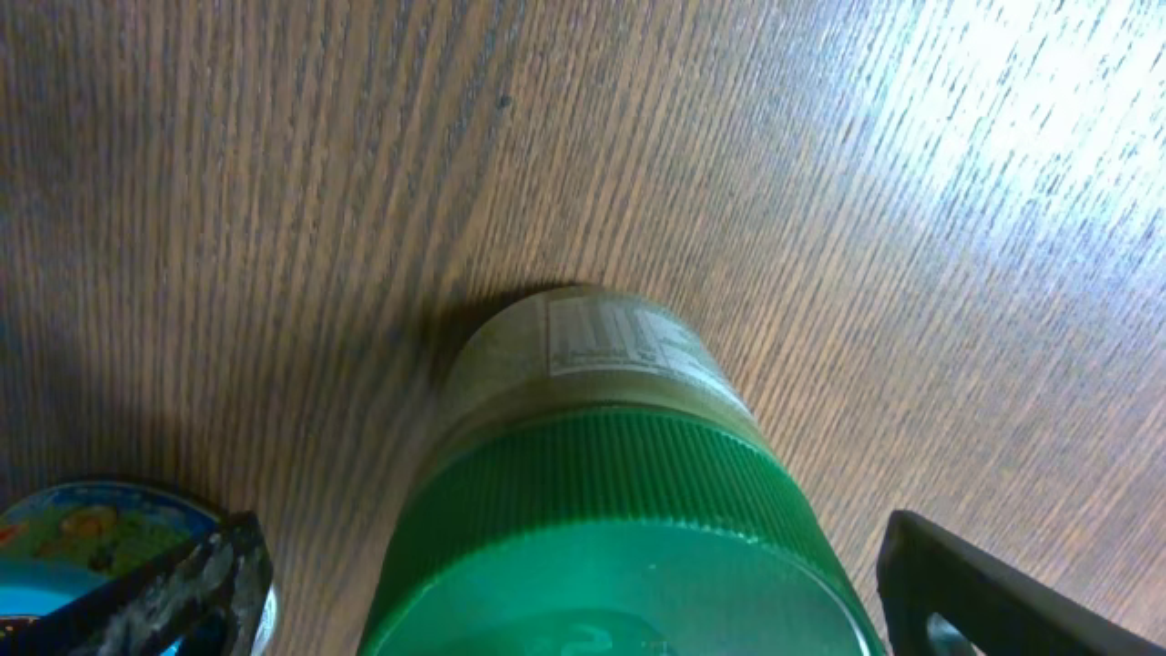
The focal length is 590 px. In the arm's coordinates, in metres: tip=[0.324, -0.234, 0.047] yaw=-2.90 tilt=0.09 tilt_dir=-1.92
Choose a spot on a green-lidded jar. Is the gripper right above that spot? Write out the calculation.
Green-lidded jar: at (609, 534)
Going straight down, the gripper lands at: (567, 388)
Error right in the image ≈ 0.002 m
Error up in the image ≈ 0.024 m, ignoring height (the point only appears below the landing spot because of the viewpoint)
Image right, in the arm's axes = (cos(yaw), sin(yaw)) = (cos(-2.90), sin(-2.90)) = (-0.971, -0.239)
Image up, in the arm's axes = (-sin(yaw), cos(yaw)) = (0.239, -0.971)
Move = error right × image right + error up × image up = 0.002 × (-0.971, -0.239) + 0.024 × (0.239, -0.971) = (0.004, -0.024) m
New position = tip + move = (0.324, -0.234) + (0.004, -0.024) = (0.328, -0.258) m
Distance to move = √(0.004² + (-0.024)²) = 0.024 m
Lined up (within 0.02 m)? 0.024 ≥ 0.02, so no
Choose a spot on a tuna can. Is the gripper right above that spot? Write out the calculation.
Tuna can: at (92, 527)
Going straight down, the gripper lands at: (567, 388)
Error right in the image ≈ -0.109 m
Error up in the image ≈ -0.026 m
Image right, in the arm's axes = (cos(yaw), sin(yaw)) = (cos(-2.90), sin(-2.90)) = (-0.971, -0.239)
Image up, in the arm's axes = (-sin(yaw), cos(yaw)) = (0.239, -0.971)
Move = error right × image right + error up × image up = -0.109 × (-0.971, -0.239) + (-0.026) × (0.239, -0.971) = (0.100, 0.051) m
New position = tip + move = (0.324, -0.234) + (0.100, 0.051) = (0.424, -0.183) m
Distance to move = √(0.100² + 0.051²) = 0.112 m
Lined up (within 0.02 m)? 0.112 ≥ 0.02, so no
